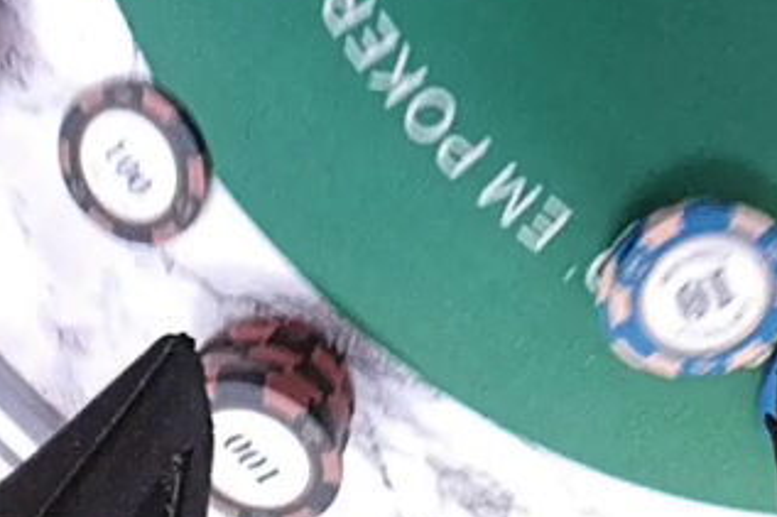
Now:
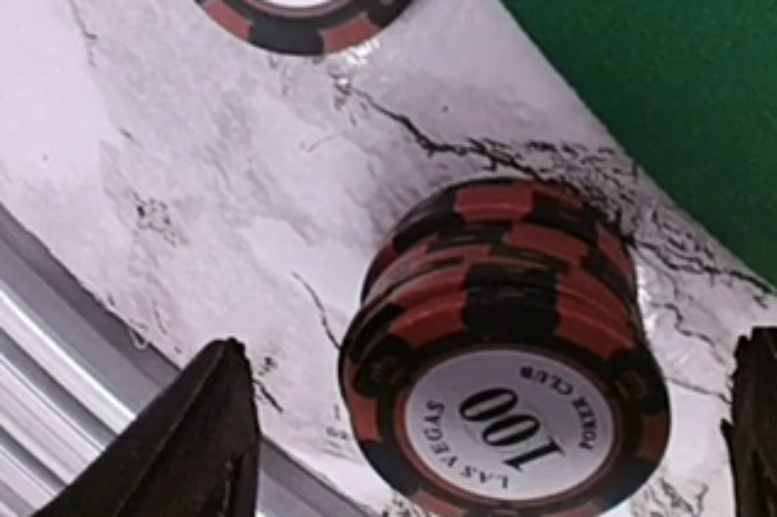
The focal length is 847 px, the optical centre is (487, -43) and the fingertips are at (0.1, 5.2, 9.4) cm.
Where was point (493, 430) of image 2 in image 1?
[243, 459]
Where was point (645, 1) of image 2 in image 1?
[330, 218]
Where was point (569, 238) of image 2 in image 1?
[291, 353]
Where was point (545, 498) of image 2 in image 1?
[281, 505]
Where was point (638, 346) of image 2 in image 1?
[315, 414]
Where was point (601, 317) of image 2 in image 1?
[293, 397]
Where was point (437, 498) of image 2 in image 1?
[221, 502]
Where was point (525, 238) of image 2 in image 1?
[264, 352]
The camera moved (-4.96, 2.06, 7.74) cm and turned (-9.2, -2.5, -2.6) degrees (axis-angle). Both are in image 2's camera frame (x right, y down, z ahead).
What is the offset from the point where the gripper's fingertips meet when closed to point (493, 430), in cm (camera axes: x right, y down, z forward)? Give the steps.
In image 1: (243, 459)
Lens distortion: too large to triangulate
Depth ≈ 9.1 cm
Right of the camera ≈ 0.1 cm
Down from the camera ≈ 5.7 cm
From the fingertips = (right, down, depth) - fingertips = (0.1, 5.7, 9.1) - (0.1, 5.2, 9.4) = (0.0, 0.5, -0.3) cm
Would closing now pinch that exact spot? yes
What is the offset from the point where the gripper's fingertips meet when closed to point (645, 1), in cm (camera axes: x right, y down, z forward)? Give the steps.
In image 1: (330, 218)
Lens distortion: small
With the camera's turn undone = (330, 218) rotated by (9.2, 2.5, 2.6) degrees = (365, 67)
Parallax in x = 365 - 645 = -280 px
Pixels from centre = 365 - 487 = -122 px
Depth = (focal length × move right - pixels from centre × move ahead) / parallax = (847 × (-4.96) - (-122) × 7.74) / (-280) = (-4201.12 - (-944.28)) / (-280) = -3256.84 / (-280) = 11.6 cm
Right of the camera = (x - centre x) × depth / focal length = (645 - 487) × 11.6 / 847 = 2.2 cm
Down from the camera = (y - centre y) × depth / focal length = (1 - (-43)) × 11.6 / 847 = 0.6 cm
From the fingertips = (right, down, depth) - fingertips = (2.2, 0.6, 11.6) - (0.1, 5.2, 9.4) = (2.1, -4.6, 2.2) cm
Would closing now pinch that exact spot? no
